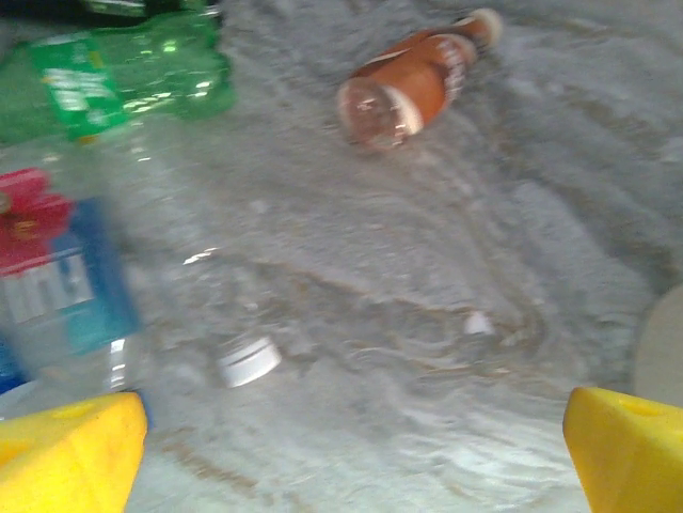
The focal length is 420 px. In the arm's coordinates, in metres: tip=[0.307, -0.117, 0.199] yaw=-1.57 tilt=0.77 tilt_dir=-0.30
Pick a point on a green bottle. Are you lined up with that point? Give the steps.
Green bottle: at (79, 84)
Spot straight below the gripper: (271, 391)
Gap right in the picture ≈ -0.114 m
Gap up in the picture ≈ 0.154 m
Picture right, in the arm's axes = (cos(yaw), sin(yaw)) = (cos(-1.57), sin(-1.57)) = (0.001, -1.000)
Picture up, in the arm's axes = (-sin(yaw), cos(yaw)) = (1.000, 0.001)
Move = gap right × picture right + gap up × picture up = -0.114 × (0.001, -1.000) + 0.154 × (1.000, 0.001) = (0.154, 0.114) m
Goal = tip + move = (0.307, -0.117) + (0.154, 0.114) = (0.461, -0.003) m
Distance to move = √(0.154² + 0.114²) = 0.192 m
Lined up (within 0.02 m)? 0.192 ≥ 0.02, so no
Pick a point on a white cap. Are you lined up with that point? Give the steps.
White cap: at (252, 357)
Spot straight below the gripper: (271, 391)
Gap right in the picture ≈ -0.014 m
Gap up in the picture ≈ 0.019 m
Picture right, in the arm's axes = (cos(yaw), sin(yaw)) = (cos(-1.57), sin(-1.57)) = (0.001, -1.000)
Picture up, in the arm's axes = (-sin(yaw), cos(yaw)) = (1.000, 0.001)
Move = gap right × picture right + gap up × picture up = -0.014 × (0.001, -1.000) + 0.019 × (1.000, 0.001) = (0.019, 0.014) m
Goal = tip + move = (0.307, -0.117) + (0.019, 0.014) = (0.326, -0.103) m
Distance to move = √(0.019² + 0.014²) = 0.024 m
Lined up (within 0.02 m)? 0.024 ≥ 0.02, so no
